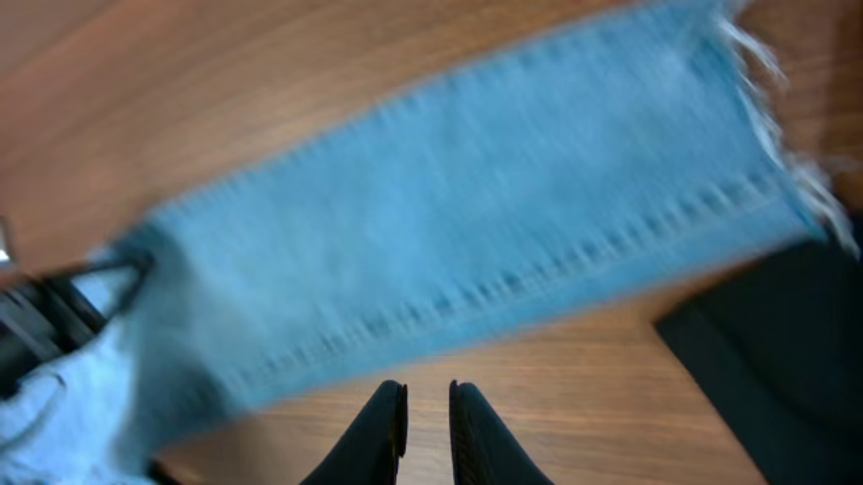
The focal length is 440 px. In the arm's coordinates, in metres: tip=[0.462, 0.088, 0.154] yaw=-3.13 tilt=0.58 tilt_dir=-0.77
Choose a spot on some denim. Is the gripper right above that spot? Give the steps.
Denim: at (568, 175)
Spot straight below the gripper: (551, 295)
Gap right in the image ~ 0.008 m
Gap up in the image ~ 0.066 m
Image right, in the arm's axes = (cos(yaw), sin(yaw)) = (cos(-3.13), sin(-3.13)) = (-1.000, -0.012)
Image up, in the arm's axes = (-sin(yaw), cos(yaw)) = (0.012, -1.000)
Move = gap right * image right + gap up * image up = 0.008 * (-1.000, -0.012) + 0.066 * (0.012, -1.000) = (-0.007, -0.066) m
Goal = tip + move = (0.462, 0.088) + (-0.007, -0.066) = (0.455, 0.022) m
Length of the move = sqrt((-0.007)**2 + (-0.066)**2) = 0.066 m
Lined up (within 0.02 m)? 0.066 >= 0.02, so no
